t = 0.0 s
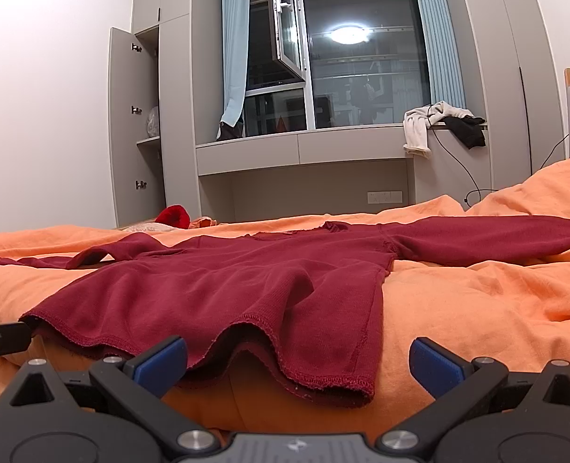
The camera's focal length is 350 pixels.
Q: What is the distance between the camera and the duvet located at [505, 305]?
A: 0.23m
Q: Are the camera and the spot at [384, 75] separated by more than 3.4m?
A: no
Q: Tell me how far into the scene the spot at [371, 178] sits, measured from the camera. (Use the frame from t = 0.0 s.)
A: 2.44m
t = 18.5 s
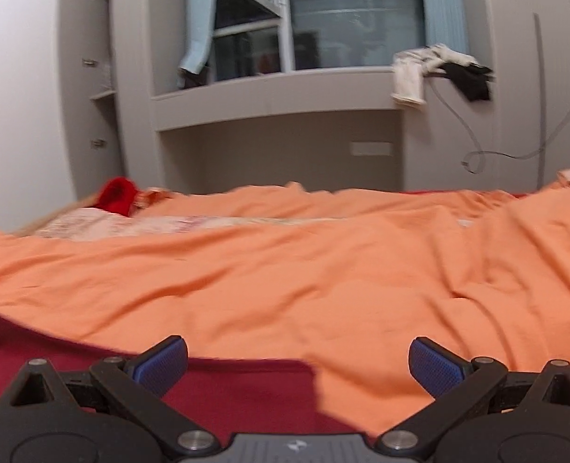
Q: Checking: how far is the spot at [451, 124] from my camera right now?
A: 1.46m
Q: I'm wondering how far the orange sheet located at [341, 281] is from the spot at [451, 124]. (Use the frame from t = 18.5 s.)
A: 1.39m
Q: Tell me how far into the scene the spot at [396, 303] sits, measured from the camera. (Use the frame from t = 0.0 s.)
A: 0.25m
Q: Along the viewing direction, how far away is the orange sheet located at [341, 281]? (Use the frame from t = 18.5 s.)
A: 0.42m
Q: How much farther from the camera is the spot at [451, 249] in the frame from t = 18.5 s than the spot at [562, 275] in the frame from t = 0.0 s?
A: 0.13m
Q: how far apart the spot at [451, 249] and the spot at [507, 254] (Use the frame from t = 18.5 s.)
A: 0.08m
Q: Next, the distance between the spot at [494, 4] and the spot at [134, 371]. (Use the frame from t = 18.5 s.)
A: 1.93m
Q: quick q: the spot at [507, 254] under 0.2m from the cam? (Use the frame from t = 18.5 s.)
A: no
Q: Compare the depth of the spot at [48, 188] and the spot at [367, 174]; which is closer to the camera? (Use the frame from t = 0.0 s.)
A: the spot at [48, 188]
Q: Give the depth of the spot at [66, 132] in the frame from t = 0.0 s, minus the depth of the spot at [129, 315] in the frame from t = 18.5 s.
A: 1.36m
